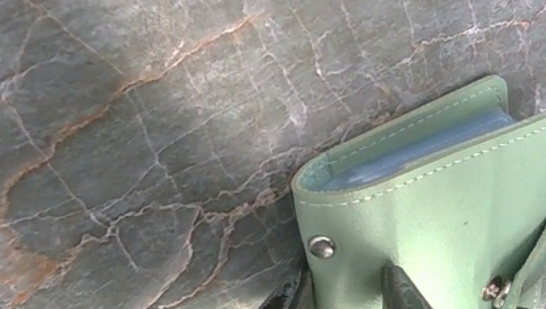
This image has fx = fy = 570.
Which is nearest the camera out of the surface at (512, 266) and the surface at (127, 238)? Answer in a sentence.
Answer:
In the comparison between the surface at (512, 266) and the surface at (127, 238), the closer to the camera is the surface at (127, 238).
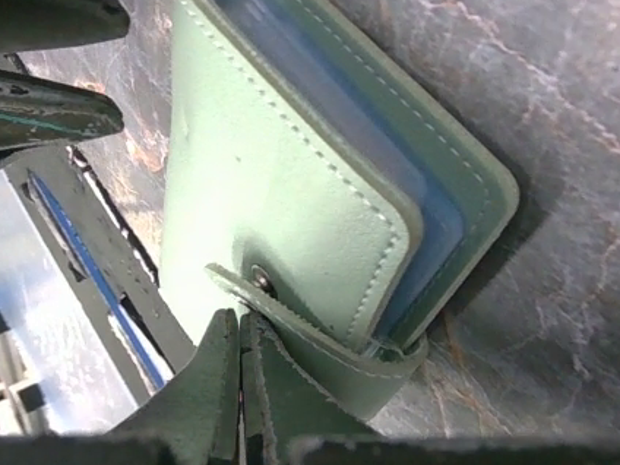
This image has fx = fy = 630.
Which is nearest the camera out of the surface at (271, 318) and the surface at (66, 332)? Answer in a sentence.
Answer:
In the comparison between the surface at (271, 318) and the surface at (66, 332), the closer to the camera is the surface at (271, 318).
